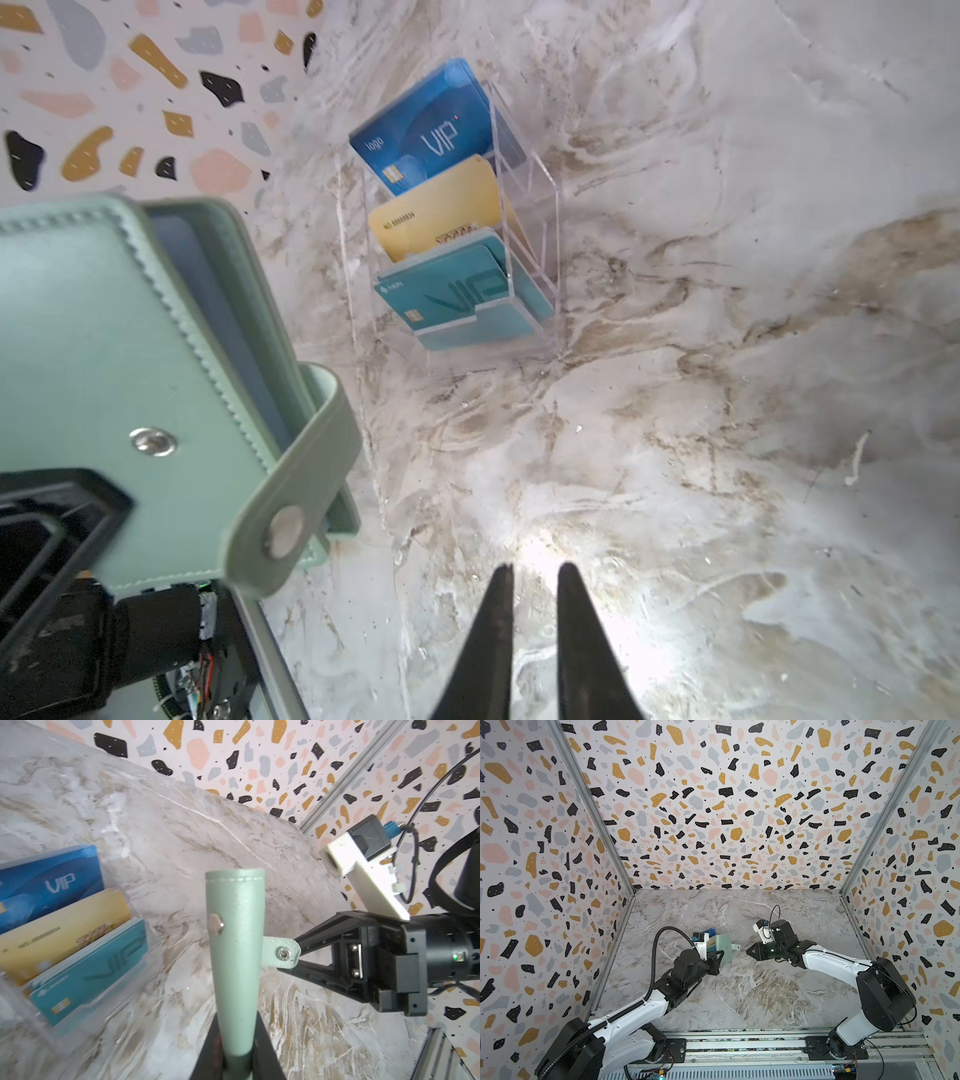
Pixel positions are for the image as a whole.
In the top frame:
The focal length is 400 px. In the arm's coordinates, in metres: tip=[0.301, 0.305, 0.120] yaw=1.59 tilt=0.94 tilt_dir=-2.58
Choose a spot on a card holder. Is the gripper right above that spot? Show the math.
Card holder: pixel (93, 373)
Going straight down, the gripper lands at: (664, 540)
Offset right in the image ~ -0.067 m
Offset up in the image ~ 0.044 m
Image right, in the arm's axes = (cos(yaw), sin(yaw)) = (cos(1.59), sin(1.59)) = (-0.019, 1.000)
Image up, in the arm's axes = (-sin(yaw), cos(yaw)) = (-1.000, -0.019)
Move = offset right * image right + offset up * image up = -0.067 * (-0.019, 1.000) + 0.044 * (-1.000, -0.019) = (-0.043, -0.068) m
New position = tip + move = (0.301, 0.305) + (-0.043, -0.068) = (0.258, 0.237) m
Length of the move = sqrt((-0.043)**2 + (-0.068)**2) = 0.080 m
Lined up (within 0.02 m)? 0.080 >= 0.02, so no
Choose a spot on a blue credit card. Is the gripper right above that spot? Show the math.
Blue credit card: pixel (429, 137)
Going straight down, the gripper lands at: (664, 540)
Offset right in the image ~ -0.083 m
Offset up in the image ~ 0.188 m
Image right, in the arm's axes = (cos(yaw), sin(yaw)) = (cos(1.59), sin(1.59)) = (-0.019, 1.000)
Image up, in the arm's axes = (-sin(yaw), cos(yaw)) = (-1.000, -0.019)
Move = offset right * image right + offset up * image up = -0.083 * (-0.019, 1.000) + 0.188 * (-1.000, -0.019) = (-0.186, -0.087) m
New position = tip + move = (0.301, 0.305) + (-0.186, -0.087) = (0.115, 0.218) m
Length of the move = sqrt((-0.186)**2 + (-0.087)**2) = 0.205 m
Lined up (within 0.02 m)? 0.205 >= 0.02, so no
